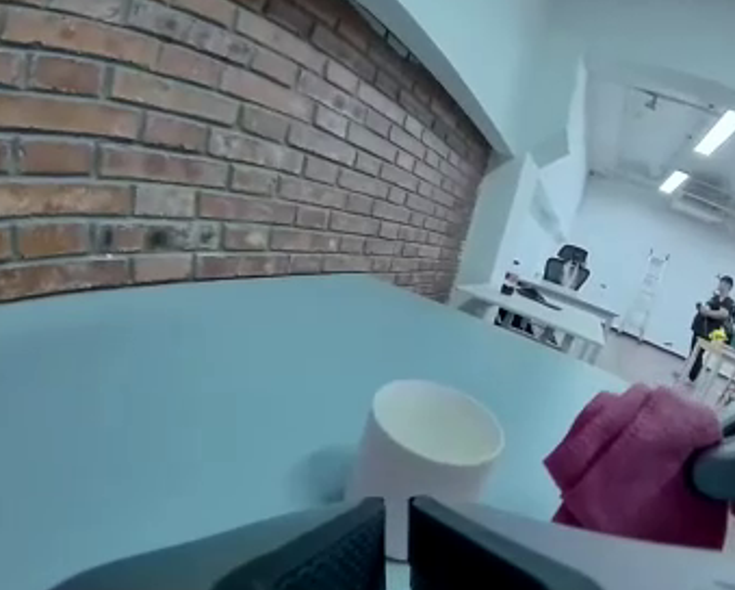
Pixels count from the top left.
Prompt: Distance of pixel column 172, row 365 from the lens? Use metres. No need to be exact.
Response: 0.32 metres or so.

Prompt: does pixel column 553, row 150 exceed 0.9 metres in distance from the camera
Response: Yep

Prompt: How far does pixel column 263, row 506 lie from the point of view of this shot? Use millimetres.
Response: Looks like 186 millimetres.

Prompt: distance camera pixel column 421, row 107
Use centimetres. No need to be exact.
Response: Depth: 98 centimetres.

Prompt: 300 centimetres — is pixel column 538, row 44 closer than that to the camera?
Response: Yep

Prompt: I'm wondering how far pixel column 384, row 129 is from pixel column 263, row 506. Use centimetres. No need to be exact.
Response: It comes to 93 centimetres.

